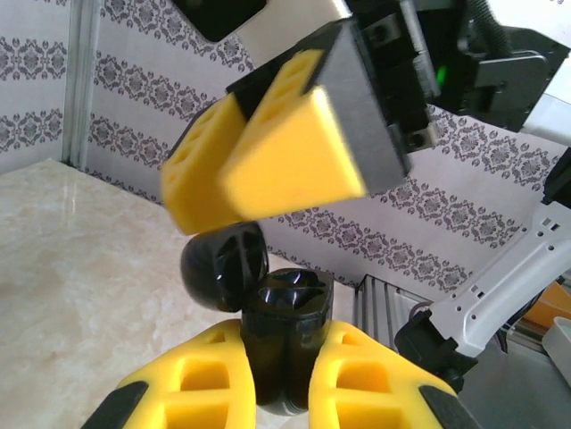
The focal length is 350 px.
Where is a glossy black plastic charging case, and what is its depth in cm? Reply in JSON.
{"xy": [287, 309], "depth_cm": 8.1}
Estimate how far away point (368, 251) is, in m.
0.764
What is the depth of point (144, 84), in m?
0.726
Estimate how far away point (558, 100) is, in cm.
24.4
